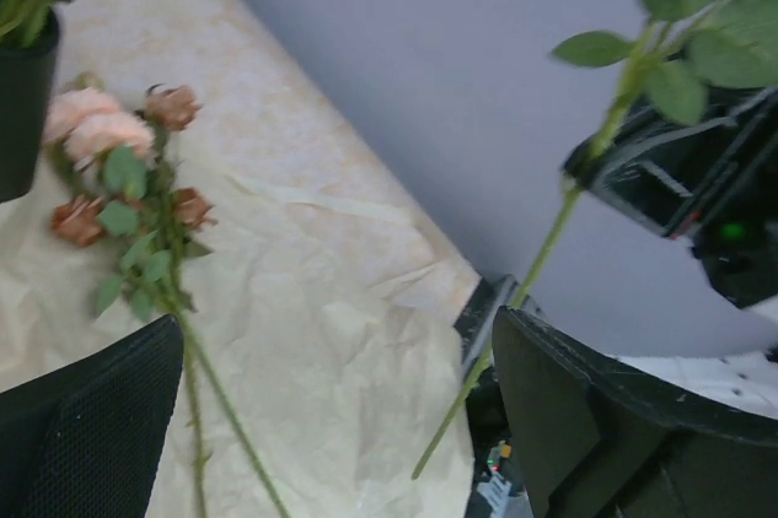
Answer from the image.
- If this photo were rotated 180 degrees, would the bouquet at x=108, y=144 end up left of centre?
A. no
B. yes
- A
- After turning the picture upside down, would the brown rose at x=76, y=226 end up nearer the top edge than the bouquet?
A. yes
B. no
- A
